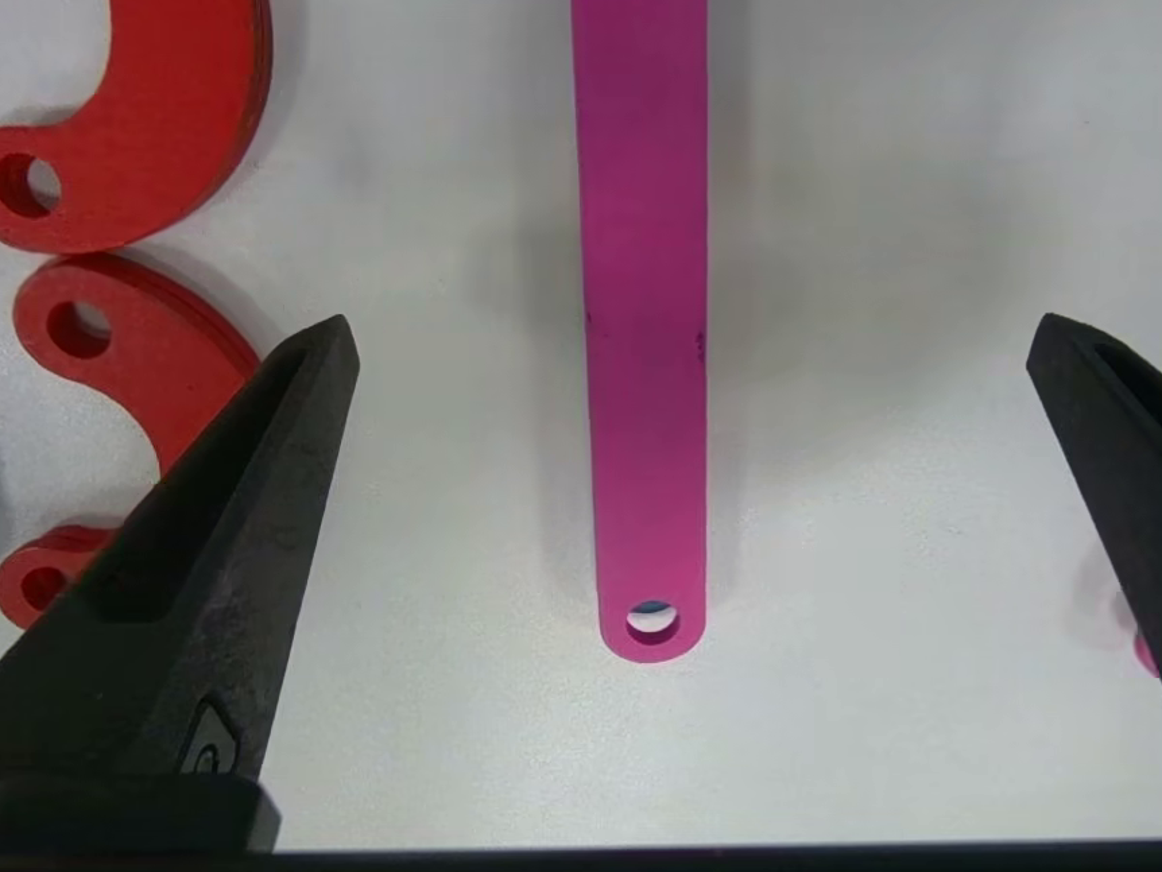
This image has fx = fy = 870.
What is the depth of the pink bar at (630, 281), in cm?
13.4
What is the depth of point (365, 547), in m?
0.161
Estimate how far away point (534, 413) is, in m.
0.155
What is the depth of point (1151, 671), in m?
0.170
